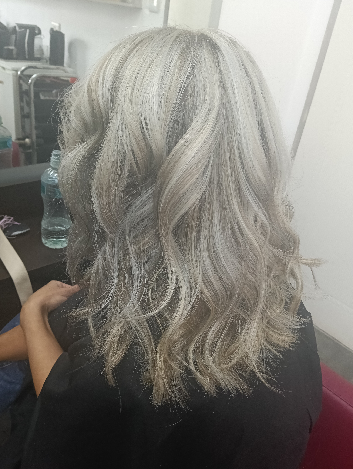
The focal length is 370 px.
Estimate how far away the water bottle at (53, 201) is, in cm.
89.8
